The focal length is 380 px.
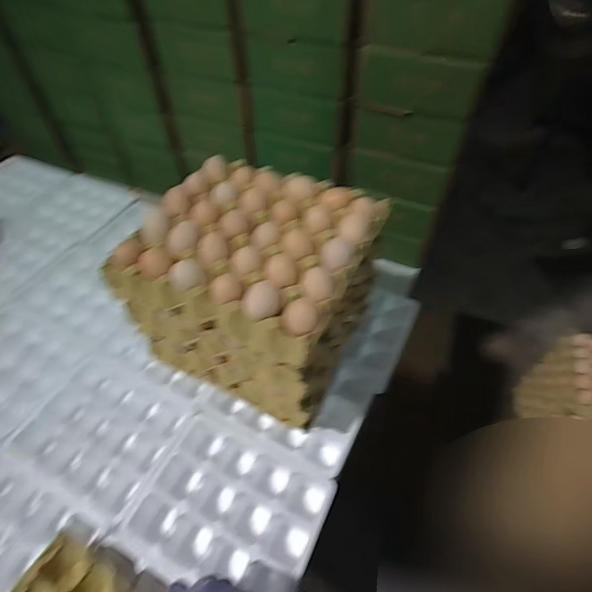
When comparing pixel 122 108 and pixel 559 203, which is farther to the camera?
pixel 559 203

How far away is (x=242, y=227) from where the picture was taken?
50.2cm

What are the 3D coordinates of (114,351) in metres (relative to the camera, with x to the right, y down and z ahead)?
(-0.333, 0.102, 0.689)

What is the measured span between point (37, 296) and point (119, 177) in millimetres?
571

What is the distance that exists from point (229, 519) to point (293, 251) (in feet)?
1.247

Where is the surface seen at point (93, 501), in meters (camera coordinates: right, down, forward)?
(-0.289, 0.293, 0.537)

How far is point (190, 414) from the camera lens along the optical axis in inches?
23.49

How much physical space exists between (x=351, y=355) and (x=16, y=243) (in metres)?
0.729

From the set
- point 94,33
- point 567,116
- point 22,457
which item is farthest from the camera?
point 567,116

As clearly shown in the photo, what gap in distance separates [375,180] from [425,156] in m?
0.103

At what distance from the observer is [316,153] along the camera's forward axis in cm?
94.7

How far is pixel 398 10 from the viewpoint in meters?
0.533

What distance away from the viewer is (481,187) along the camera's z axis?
2389 mm

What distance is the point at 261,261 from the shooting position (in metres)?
0.461

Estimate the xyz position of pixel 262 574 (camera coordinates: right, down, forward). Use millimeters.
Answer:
(-45, 377, 510)

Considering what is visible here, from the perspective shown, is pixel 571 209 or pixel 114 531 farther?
pixel 571 209

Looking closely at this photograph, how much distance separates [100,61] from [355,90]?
816 mm

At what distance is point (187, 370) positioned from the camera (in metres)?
0.612

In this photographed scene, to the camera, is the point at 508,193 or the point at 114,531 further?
the point at 508,193

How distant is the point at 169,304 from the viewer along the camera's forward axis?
0.469m

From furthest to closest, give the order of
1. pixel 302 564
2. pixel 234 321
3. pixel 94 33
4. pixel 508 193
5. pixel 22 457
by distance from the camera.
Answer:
pixel 508 193
pixel 94 33
pixel 22 457
pixel 302 564
pixel 234 321

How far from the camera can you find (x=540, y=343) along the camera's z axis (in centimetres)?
180.7

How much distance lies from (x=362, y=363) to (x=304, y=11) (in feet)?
1.943
